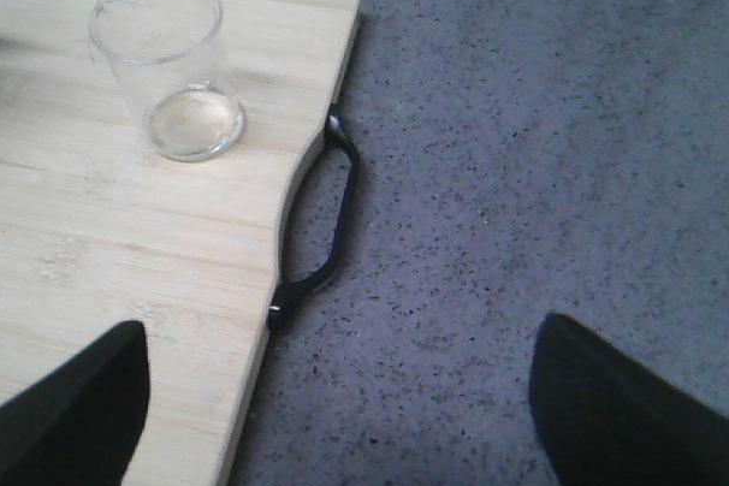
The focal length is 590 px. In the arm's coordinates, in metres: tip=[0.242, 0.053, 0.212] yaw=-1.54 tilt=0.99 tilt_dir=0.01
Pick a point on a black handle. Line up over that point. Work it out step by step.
Black handle: pixel (289, 292)
Spot straight below the gripper: (347, 473)
Offset right in the image ≈ -0.021 m
Offset up in the image ≈ 0.063 m
Image right, in the arm's axes = (cos(yaw), sin(yaw)) = (cos(-1.54), sin(-1.54)) = (0.031, -1.000)
Image up, in the arm's axes = (-sin(yaw), cos(yaw)) = (1.000, 0.031)
Move = offset right × image right + offset up × image up = -0.021 × (0.031, -1.000) + 0.063 × (1.000, 0.031) = (0.062, 0.023) m
New position = tip + move = (0.242, 0.053) + (0.062, 0.023) = (0.304, 0.076) m
Length of the move = √(0.062² + 0.023²) = 0.066 m
Lined up before the move (within 0.02 m)? 0.066 ≥ 0.02, so no
